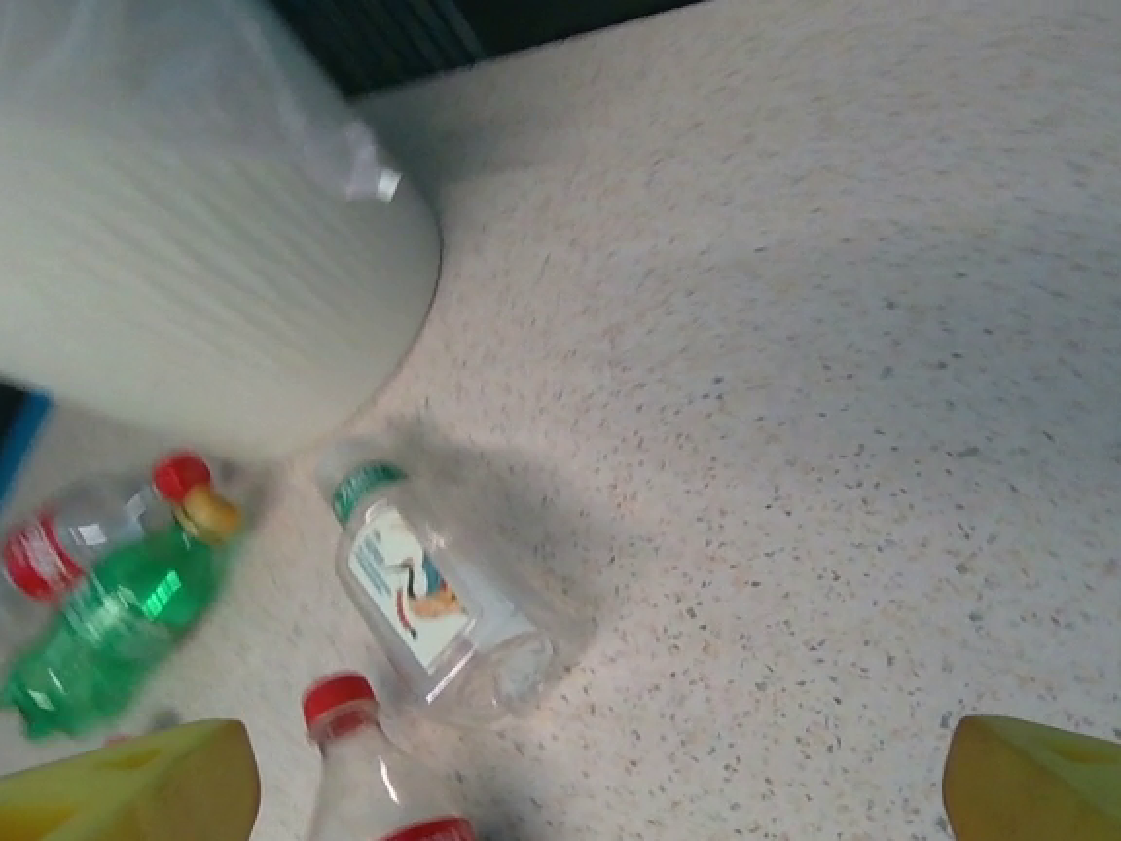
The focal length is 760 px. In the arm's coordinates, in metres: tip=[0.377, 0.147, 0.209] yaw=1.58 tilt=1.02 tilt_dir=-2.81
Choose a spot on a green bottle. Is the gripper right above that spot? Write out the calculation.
Green bottle: at (148, 592)
Spot straight below the gripper: (873, 826)
Error right in the picture ≈ -0.349 m
Error up in the picture ≈ 0.123 m
Picture right, in the arm's axes = (cos(yaw), sin(yaw)) = (cos(1.58), sin(1.58)) = (-0.009, 1.000)
Picture up, in the arm's axes = (-sin(yaw), cos(yaw)) = (-1.000, -0.009)
Move = error right · picture right + error up · picture up = -0.349 · (-0.009, 1.000) + 0.123 · (-1.000, -0.009) = (-0.120, -0.350) m
Target = tip + move = (0.377, 0.147) + (-0.120, -0.350) = (0.257, -0.203) m
Distance to move = √((-0.120)² + (-0.350)²) = 0.370 m
Lined up (within 0.02 m)? 0.370 ≥ 0.02, so no
